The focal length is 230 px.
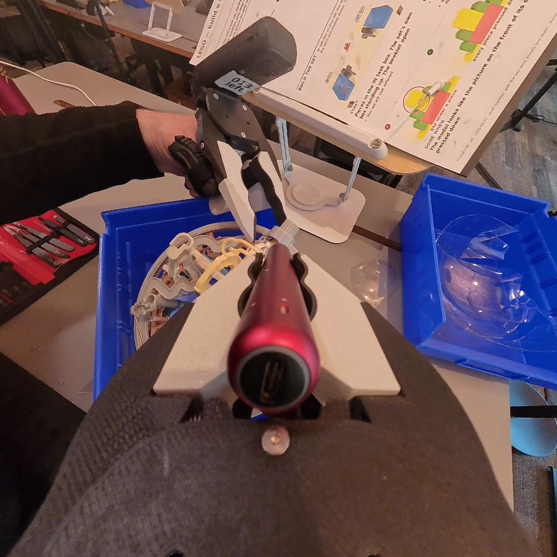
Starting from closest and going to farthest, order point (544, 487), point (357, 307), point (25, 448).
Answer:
point (357, 307)
point (25, 448)
point (544, 487)

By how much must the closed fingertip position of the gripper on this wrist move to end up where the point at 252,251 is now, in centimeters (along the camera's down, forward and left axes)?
(-1.0, 6.3, 2.5)

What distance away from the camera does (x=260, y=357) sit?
55 millimetres

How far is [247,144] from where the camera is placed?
26.4 centimetres

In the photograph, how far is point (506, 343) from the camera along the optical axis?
1.107ft

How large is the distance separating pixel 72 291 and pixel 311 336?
16.36 inches

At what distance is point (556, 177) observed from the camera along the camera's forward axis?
2441 mm

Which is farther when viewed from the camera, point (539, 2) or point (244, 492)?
point (539, 2)

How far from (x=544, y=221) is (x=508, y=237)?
49 mm

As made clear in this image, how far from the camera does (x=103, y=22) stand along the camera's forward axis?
1.639 meters

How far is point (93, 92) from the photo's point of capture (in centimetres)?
60.6

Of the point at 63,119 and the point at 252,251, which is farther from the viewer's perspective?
the point at 63,119

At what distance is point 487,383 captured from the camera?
33.2 cm

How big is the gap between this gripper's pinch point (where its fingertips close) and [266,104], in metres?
0.311

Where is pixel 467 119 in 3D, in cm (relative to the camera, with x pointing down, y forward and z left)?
(-18.4, 26.9, -21.8)

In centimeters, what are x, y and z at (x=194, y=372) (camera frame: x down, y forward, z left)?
(2.7, 6.7, 2.4)

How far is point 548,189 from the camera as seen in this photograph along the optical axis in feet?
7.607

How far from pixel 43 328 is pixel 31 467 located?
0.532ft

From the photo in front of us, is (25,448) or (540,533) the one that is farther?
(540,533)

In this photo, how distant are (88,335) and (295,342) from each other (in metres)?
0.369

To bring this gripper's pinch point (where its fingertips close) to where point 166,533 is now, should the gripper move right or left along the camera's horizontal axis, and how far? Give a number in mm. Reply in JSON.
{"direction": "left", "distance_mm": 19}

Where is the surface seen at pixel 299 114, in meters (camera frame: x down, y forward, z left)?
(-0.223, 0.318, -0.029)

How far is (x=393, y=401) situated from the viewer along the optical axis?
0.199ft

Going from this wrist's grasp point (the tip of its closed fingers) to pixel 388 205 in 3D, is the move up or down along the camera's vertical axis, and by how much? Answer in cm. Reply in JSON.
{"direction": "up", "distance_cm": 14.3}

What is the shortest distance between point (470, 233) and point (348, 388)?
19.14 inches

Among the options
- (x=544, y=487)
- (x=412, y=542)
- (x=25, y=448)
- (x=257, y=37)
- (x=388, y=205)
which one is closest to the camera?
(x=412, y=542)

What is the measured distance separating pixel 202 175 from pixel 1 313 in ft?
1.078
